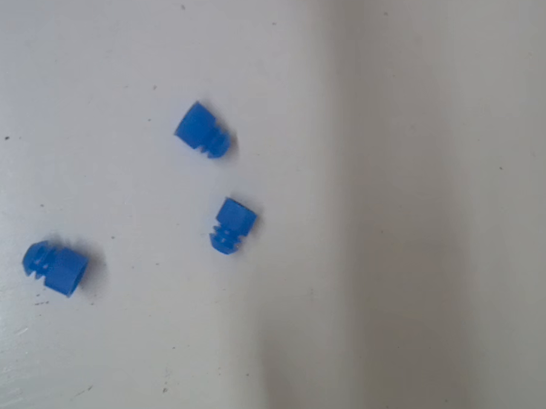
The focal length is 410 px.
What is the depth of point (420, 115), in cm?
20.8
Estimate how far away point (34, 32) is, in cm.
15.8
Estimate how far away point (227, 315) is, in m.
0.188
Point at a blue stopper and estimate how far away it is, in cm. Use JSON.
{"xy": [52, 262], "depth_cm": 15.6}
